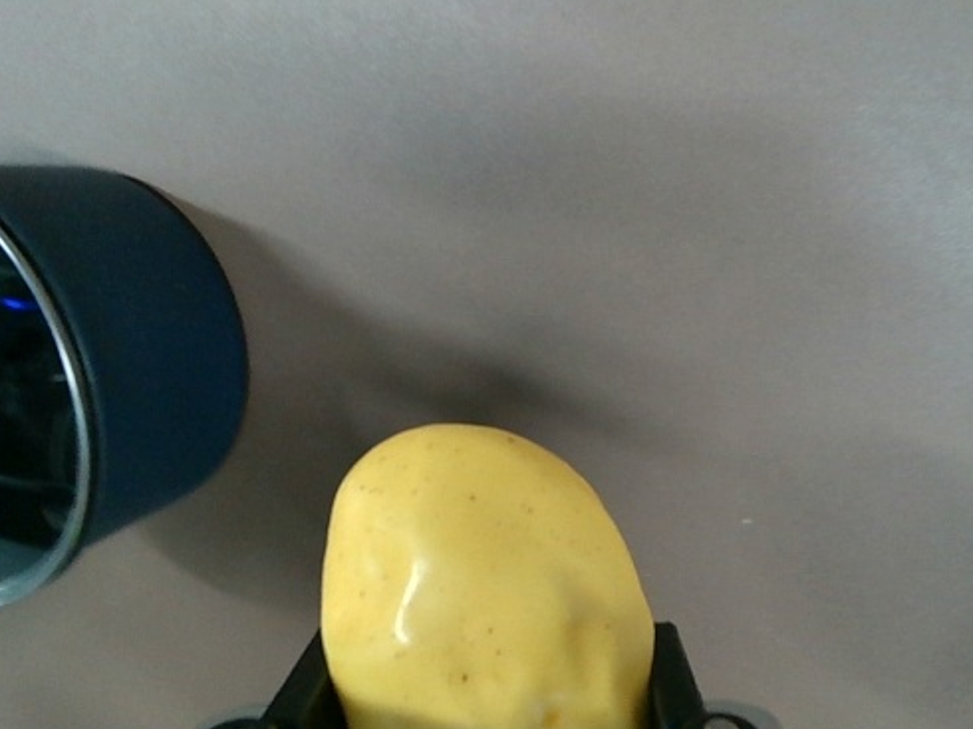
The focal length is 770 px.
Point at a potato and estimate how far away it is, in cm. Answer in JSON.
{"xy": [489, 626], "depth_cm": 12.6}
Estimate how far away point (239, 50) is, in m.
0.300
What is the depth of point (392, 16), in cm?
27.7
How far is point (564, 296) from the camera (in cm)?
28.3
